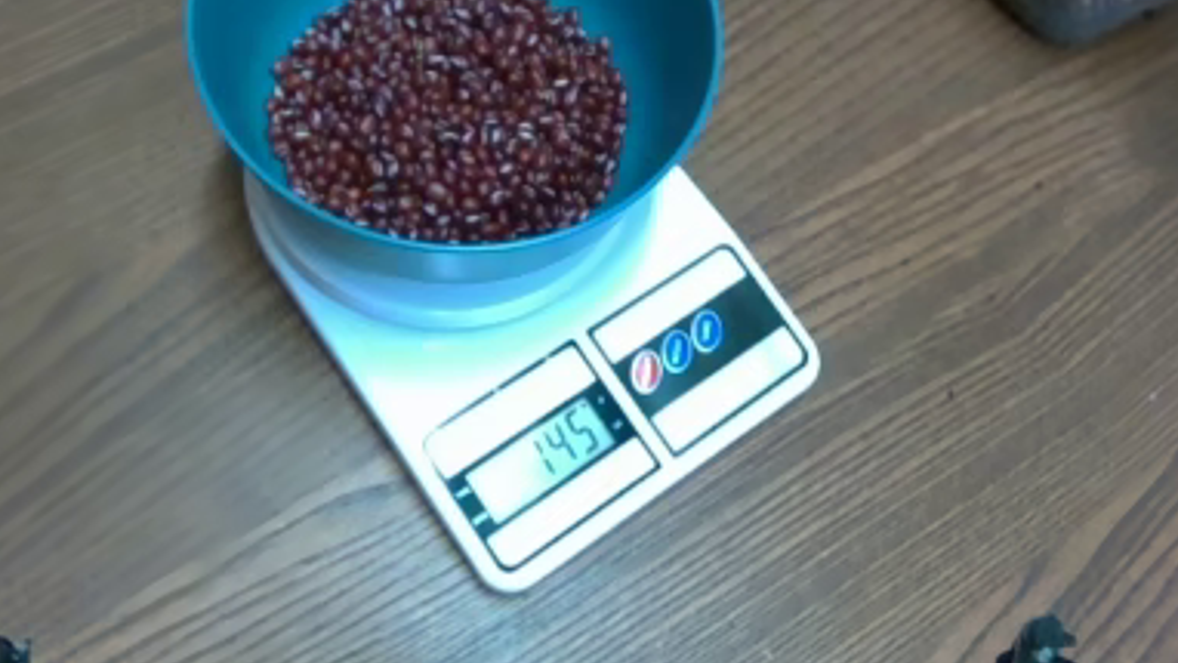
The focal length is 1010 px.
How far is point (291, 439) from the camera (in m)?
0.361
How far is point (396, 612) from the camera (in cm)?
34.2
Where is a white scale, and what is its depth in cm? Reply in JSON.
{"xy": [559, 383], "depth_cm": 35.6}
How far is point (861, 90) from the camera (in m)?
0.441
